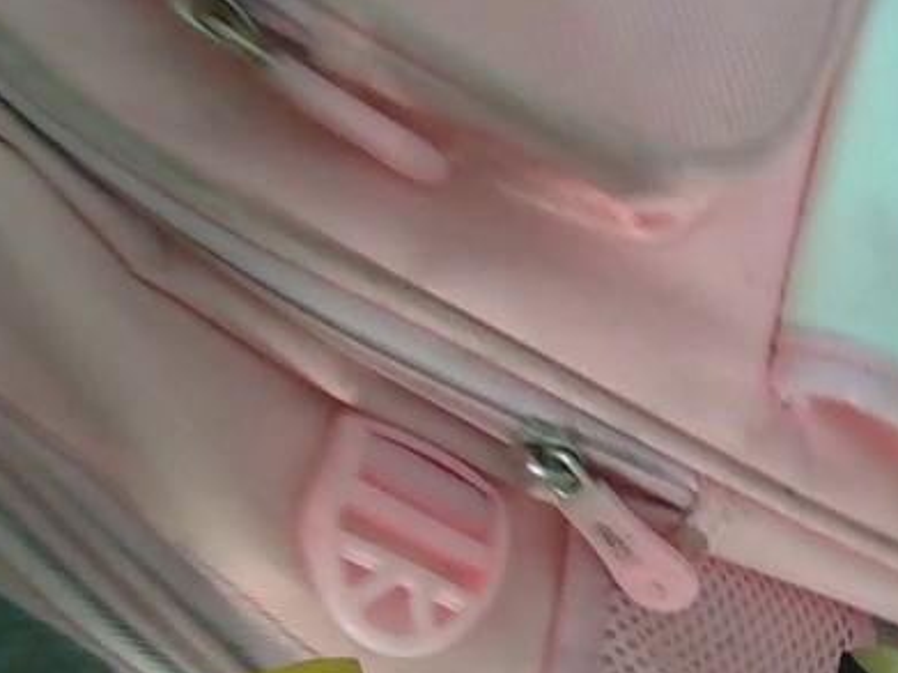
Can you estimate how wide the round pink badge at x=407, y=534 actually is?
1.3 in
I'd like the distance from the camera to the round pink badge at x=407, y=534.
5.4 in
